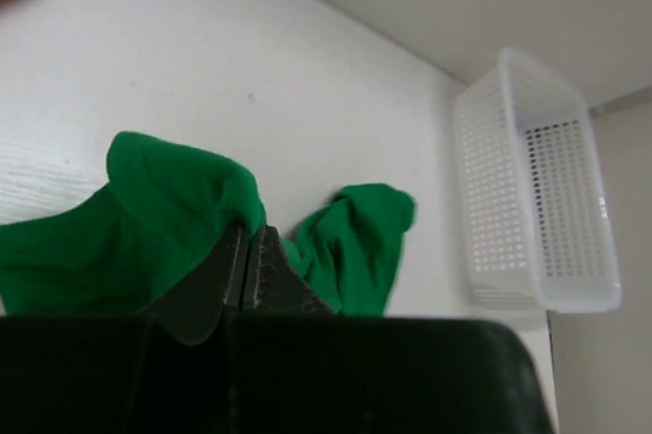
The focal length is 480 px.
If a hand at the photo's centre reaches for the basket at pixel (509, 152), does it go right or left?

right

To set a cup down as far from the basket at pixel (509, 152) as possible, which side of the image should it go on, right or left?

left

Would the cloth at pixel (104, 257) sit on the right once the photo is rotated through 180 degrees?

yes

